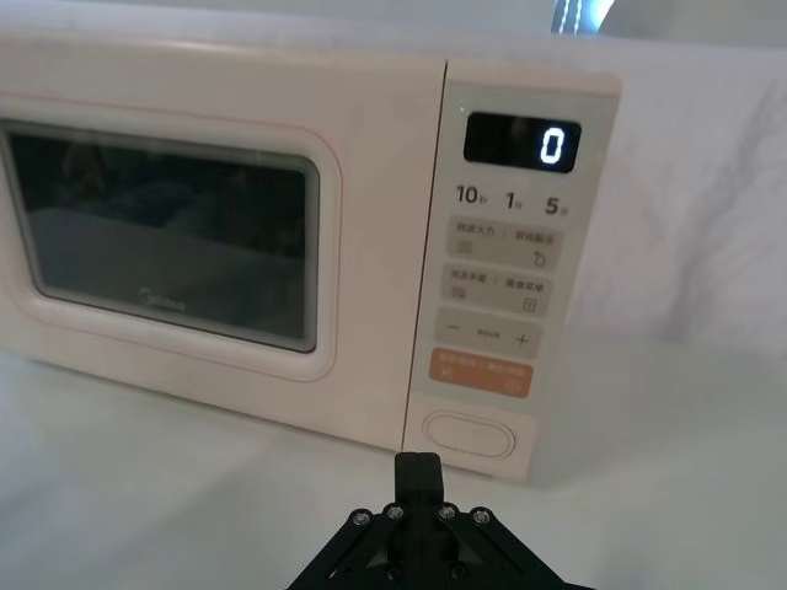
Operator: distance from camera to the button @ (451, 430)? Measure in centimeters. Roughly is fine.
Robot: 30 centimeters
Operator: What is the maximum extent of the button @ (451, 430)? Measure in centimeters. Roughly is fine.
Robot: 6 centimeters
